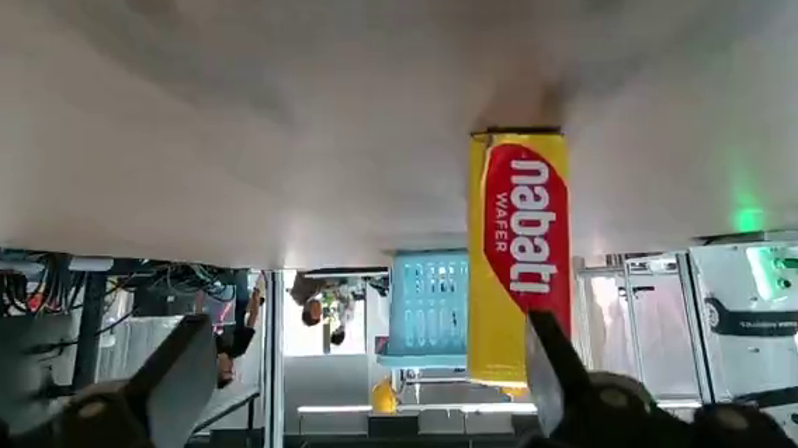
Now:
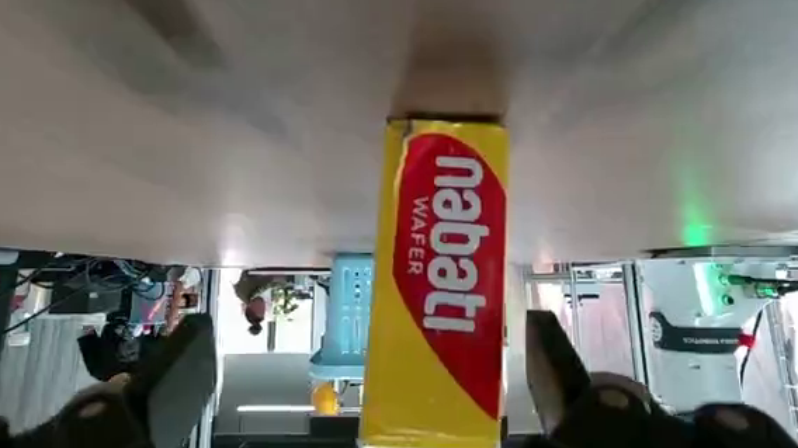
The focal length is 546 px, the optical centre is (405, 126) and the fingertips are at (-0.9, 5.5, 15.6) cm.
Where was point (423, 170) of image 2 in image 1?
[502, 172]
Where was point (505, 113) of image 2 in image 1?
[562, 124]
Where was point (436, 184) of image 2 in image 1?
[513, 182]
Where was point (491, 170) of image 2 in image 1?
[554, 170]
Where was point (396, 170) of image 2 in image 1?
[481, 173]
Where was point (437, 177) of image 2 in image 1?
[513, 177]
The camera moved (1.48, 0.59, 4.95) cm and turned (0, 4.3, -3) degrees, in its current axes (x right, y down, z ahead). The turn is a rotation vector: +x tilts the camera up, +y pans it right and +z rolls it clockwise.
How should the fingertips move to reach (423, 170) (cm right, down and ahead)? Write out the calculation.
In image 1: (502, 172)
Lens distortion: small
With the camera's turn undone = (502, 172) rotated by (0, -4.3, 3) degrees = (458, 175)
Parallax in x = 458 - 423 = 35 px
Pixels from centre = 458 - 405 = 53 px
Depth = (focal length × move right - pixels from centre × move ahead) / parallax = (546 × 1.48 - 53 × 4.95) / 35 = (808.08 - 262.35) / 35 = 545.73 / 35 = 15.6 cm
Right of the camera = (x - centre x) × depth / focal length = (423 - 405) × 15.6 / 546 = 0.5 cm
Down from the camera = (y - centre y) × depth / focal length = (170 - 126) × 15.6 / 546 = 1.3 cm
Offset = (right, down, depth) - fingertips = (0.5, 1.3, 15.6) - (-0.9, 5.5, 15.6) = (1.4, -4.2, 0.0) cm
Between the fingers? no
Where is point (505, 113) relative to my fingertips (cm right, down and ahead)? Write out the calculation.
In image 1: (562, 124)
Lens distortion: small
With the camera's turn undone = (562, 124) rotated by (0, -4.3, 3) degrees = (518, 131)
Parallax in y = 131 - 113 = 18 px
Pixels from centre = 131 - 126 = 5 px
Depth = (focal length × move down - pixels from centre × move ahead) / parallax = (546 × 0.59 - 5 × 4.95) / 18 = (322.14 - 24.75) / 18 = 297.39 / 18 = 16.5 cm
Right of the camera = (x - centre x) × depth / focal length = (505 - 405) × 16.5 / 546 = 3.0 cm
Down from the camera = (y - centre y) × depth / focal length = (113 - 126) × 16.5 / 546 = -0.4 cm
Offset = (right, down, depth) - fingertips = (3.0, -0.4, 16.5) - (-0.9, 5.5, 15.6) = (3.9, -5.9, 0.9) cm
Between the fingers? no
